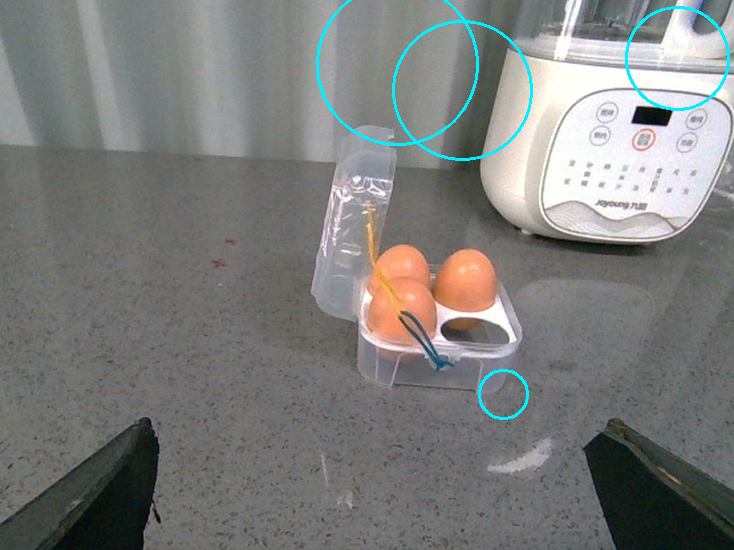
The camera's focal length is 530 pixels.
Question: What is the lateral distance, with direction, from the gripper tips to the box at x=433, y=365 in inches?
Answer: 2.1 inches to the right, approximately.

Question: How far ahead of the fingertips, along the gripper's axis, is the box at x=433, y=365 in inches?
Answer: Still 7.0 inches.

